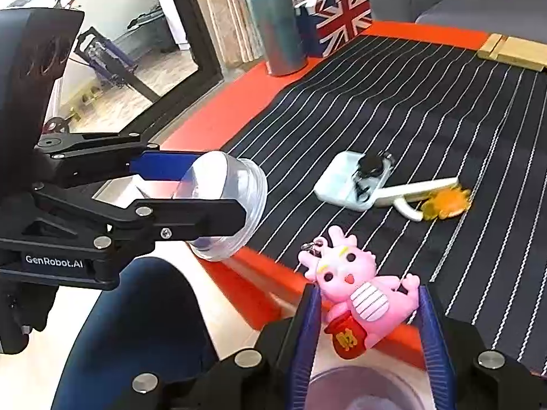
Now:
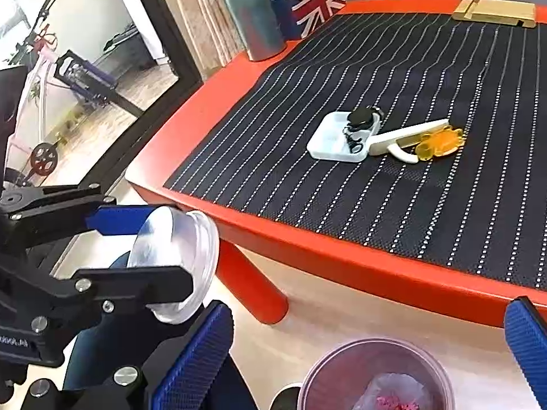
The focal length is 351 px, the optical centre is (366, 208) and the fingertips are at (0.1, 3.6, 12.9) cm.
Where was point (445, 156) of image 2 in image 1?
[449, 218]
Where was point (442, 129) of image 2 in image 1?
[450, 188]
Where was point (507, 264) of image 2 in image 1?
[493, 338]
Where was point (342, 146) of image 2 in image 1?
[349, 192]
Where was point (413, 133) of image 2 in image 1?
[421, 190]
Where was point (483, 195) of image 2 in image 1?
[481, 263]
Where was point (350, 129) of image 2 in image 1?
[359, 176]
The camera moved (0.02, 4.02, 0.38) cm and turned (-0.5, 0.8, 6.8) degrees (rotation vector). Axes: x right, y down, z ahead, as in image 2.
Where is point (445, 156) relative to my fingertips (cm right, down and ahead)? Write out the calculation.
Match in image 1: (449, 218)
Lens distortion: small
With the camera's turn undone = (449, 218) rotated by (0.5, -0.8, -6.8) degrees = (444, 205)
Shift in y = 205 - 156 = 49 px
Pixels from centre = 205 - 208 = -3 px
Depth = (focal length · move down - pixels from centre · move ahead) / shift = (351 · 4.02 - (-3) · 0.38) / 49 = (1411.02 - (-1.14)) / 49 = 1412.16 / 49 = 28.8 cm
Right of the camera ≈ 6.7 cm
Down from the camera ≈ -4.4 cm
From the fingertips = (right, down, depth) - fingertips = (6.7, -4.4, 28.8) - (0.1, 3.6, 12.9) = (6.6, -8.0, 15.9) cm
Between the fingers? no
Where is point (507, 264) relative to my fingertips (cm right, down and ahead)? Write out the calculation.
Match in image 1: (493, 338)
Lens distortion: too large to triangulate
Depth by eye ≈ 21.4 cm
Right of the camera ≈ 9.2 cm
Down from the camera ≈ 3.7 cm
From the fingertips = (right, down, depth) - fingertips = (9.2, 3.7, 21.4) - (0.1, 3.6, 12.9) = (9.1, 0.1, 8.5) cm
Between the fingers? no
